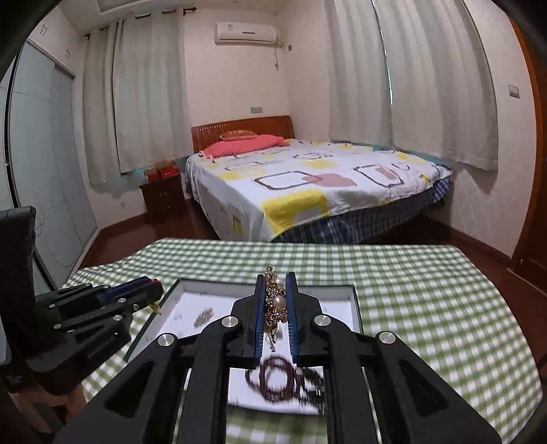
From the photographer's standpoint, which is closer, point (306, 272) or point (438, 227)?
point (306, 272)

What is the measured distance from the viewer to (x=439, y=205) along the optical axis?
124.7cm

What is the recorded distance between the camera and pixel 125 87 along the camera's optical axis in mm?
1480

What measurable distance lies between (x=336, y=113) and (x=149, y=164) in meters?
2.127

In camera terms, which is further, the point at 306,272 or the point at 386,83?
the point at 386,83

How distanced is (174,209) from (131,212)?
69.7 cm

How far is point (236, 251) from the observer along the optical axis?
55.4cm

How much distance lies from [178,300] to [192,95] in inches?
102.27

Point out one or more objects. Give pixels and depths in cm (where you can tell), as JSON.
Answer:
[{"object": "dark bead necklace", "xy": [280, 379]}, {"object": "gold pearl brooch", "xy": [277, 301], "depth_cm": 11.4}]

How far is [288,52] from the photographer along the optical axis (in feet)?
7.155

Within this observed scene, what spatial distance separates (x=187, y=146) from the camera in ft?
7.052

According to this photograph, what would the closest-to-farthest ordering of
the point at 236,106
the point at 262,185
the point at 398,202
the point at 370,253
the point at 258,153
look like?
the point at 370,253
the point at 262,185
the point at 398,202
the point at 258,153
the point at 236,106

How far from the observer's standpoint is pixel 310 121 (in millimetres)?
2407

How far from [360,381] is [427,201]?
136.8cm

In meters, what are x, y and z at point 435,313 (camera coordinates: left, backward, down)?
(-0.275, -0.265, 0.147)

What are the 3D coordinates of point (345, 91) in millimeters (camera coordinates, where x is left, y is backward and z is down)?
(-675, -1665, -1351)

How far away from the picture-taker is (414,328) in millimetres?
254

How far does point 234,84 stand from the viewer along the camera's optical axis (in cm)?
224.5
